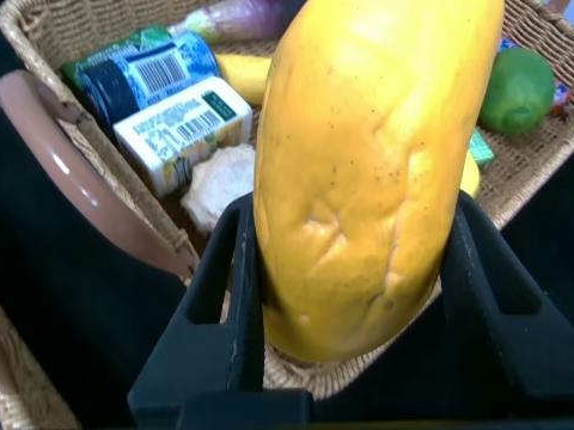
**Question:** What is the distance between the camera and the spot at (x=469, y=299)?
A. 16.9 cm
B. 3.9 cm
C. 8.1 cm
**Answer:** C. 8.1 cm

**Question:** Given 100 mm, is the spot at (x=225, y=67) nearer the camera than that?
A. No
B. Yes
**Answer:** A. No

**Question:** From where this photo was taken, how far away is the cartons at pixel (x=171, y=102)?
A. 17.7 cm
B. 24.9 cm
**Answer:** B. 24.9 cm

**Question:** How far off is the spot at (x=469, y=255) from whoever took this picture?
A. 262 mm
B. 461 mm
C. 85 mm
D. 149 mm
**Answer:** C. 85 mm

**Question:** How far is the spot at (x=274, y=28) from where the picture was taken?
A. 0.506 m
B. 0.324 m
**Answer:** B. 0.324 m

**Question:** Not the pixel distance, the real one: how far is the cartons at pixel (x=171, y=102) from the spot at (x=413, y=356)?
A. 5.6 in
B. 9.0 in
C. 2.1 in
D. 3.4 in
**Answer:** B. 9.0 in

